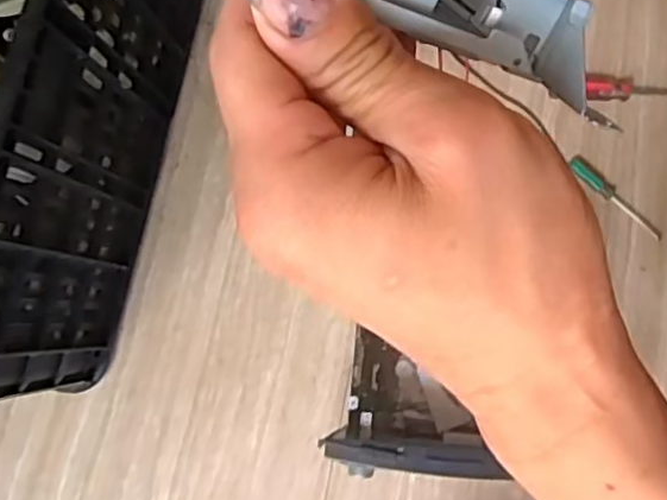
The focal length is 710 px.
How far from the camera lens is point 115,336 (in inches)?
28.87

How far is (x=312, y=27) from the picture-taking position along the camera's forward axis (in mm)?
156

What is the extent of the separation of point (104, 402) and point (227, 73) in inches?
24.49

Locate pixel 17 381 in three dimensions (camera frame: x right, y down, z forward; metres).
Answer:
(-0.246, 0.099, 0.604)

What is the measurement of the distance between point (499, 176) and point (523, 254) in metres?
0.018

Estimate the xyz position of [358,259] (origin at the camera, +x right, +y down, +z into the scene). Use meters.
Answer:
(0.006, 0.001, 0.149)

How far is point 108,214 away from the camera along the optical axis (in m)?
0.687

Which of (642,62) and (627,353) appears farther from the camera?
(642,62)

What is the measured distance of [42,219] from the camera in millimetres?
580

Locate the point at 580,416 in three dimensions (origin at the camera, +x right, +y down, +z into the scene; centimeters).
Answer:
(5.7, 3.7, 16.3)

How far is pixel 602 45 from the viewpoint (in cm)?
73.3

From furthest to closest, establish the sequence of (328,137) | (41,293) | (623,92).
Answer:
(623,92) > (41,293) > (328,137)

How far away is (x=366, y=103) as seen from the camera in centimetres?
15.9

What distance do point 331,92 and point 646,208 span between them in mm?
623

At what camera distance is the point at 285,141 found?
15.3 cm

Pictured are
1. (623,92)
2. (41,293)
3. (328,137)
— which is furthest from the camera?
(623,92)

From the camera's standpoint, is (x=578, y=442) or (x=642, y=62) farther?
(x=642, y=62)

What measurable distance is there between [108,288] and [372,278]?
0.608 m

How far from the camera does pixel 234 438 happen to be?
722mm

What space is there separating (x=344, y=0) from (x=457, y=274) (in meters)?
0.068

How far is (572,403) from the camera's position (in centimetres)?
16.3

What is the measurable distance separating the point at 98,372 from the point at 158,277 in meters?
0.103
